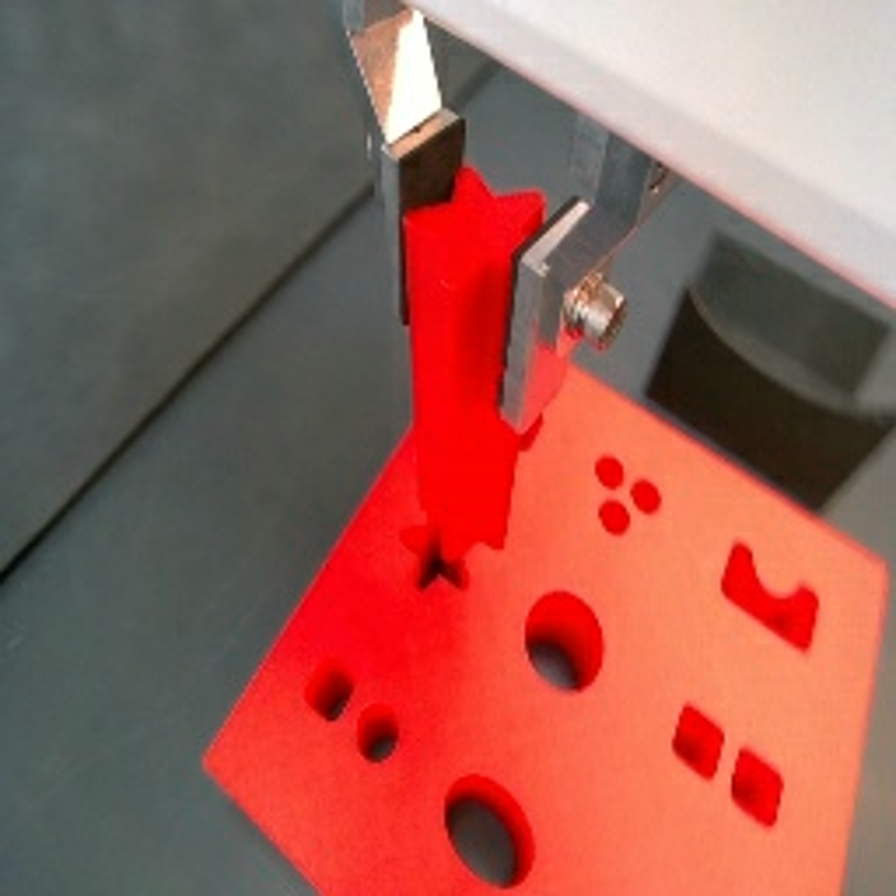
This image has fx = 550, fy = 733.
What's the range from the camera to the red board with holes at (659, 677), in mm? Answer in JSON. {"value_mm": 240}
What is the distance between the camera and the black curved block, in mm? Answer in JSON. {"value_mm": 374}
